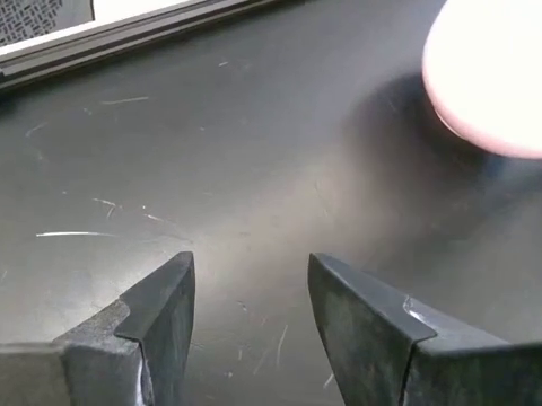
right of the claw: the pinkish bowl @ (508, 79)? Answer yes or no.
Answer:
Yes
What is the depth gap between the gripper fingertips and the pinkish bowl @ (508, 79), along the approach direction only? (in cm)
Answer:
19 cm
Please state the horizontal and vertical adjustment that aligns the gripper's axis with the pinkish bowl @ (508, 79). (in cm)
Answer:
20 cm right and 5 cm up
